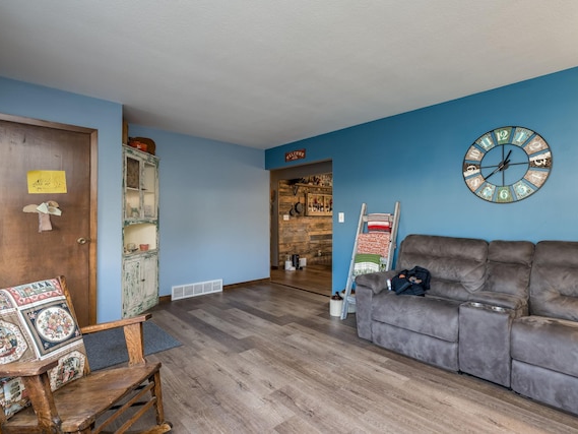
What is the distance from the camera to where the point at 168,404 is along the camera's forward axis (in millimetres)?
2132

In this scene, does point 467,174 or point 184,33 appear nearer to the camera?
point 184,33

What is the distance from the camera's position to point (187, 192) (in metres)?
4.96

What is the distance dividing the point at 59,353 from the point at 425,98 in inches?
151

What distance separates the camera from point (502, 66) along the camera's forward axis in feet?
8.43

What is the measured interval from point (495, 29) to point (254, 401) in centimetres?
312

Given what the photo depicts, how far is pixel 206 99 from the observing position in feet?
11.2

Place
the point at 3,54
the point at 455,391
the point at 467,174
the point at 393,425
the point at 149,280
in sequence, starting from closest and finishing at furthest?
the point at 393,425 → the point at 455,391 → the point at 3,54 → the point at 467,174 → the point at 149,280

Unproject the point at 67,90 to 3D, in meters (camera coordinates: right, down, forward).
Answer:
(-2.32, -1.33, 3.29)

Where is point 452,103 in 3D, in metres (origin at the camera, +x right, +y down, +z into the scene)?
(1.88, -1.30, 3.37)

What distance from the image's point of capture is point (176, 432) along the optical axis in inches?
72.7

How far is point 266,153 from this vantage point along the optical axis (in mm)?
5977

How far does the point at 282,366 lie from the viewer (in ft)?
8.54

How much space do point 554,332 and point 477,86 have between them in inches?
93.0

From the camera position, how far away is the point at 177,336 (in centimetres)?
332

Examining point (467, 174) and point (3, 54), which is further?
point (467, 174)

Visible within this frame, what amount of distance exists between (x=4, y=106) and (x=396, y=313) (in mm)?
4214

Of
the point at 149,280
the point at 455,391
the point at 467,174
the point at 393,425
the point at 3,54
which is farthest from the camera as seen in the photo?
the point at 149,280

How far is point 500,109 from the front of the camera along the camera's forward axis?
2.99m

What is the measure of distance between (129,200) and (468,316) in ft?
13.3

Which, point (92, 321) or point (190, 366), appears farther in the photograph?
point (92, 321)

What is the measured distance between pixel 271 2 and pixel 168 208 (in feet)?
11.8

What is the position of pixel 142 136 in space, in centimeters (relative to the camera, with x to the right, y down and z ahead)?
(-213, -117, 452)
